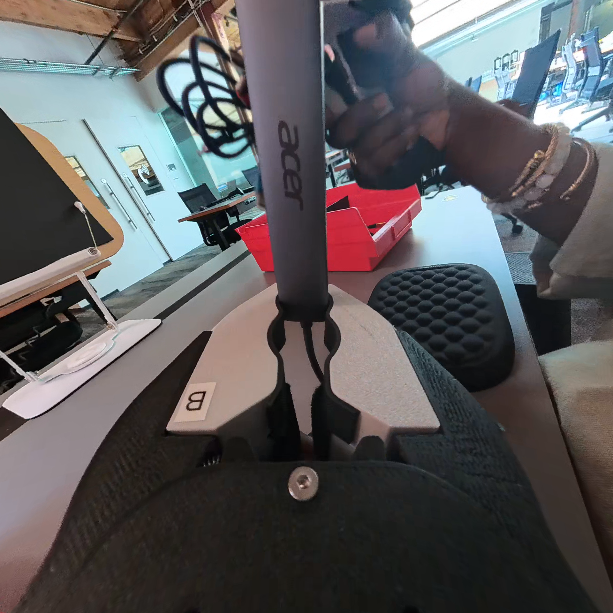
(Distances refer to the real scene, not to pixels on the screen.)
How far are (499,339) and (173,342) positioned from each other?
0.426 meters

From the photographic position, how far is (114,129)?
4.226 meters

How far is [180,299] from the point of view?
585 mm

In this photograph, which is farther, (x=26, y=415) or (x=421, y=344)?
(x=26, y=415)

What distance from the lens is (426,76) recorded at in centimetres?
18.7

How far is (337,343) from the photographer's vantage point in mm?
90

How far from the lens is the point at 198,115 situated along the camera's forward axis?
0.186 metres

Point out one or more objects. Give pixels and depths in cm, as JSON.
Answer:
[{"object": "red bin", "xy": [348, 238], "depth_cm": 37.5}, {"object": "long grey hub", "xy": [291, 139], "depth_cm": 7.2}, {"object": "white stand", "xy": [83, 351], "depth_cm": 48.8}]

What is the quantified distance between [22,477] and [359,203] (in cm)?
63.2

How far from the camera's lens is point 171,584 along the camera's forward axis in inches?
1.50

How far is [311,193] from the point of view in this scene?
8.0cm

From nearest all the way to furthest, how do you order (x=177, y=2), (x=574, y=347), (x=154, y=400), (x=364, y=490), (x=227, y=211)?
(x=364, y=490)
(x=154, y=400)
(x=574, y=347)
(x=227, y=211)
(x=177, y=2)

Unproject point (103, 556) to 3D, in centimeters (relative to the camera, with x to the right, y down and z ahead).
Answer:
(-3.2, 4.0, 4.1)

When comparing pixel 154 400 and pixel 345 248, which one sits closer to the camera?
pixel 154 400

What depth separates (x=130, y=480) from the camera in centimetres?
5.3

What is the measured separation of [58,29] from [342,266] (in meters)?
5.589

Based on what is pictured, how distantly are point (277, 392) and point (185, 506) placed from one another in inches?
1.23

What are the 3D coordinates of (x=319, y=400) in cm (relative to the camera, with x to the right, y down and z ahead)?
(1.1, 7.8, 21.5)
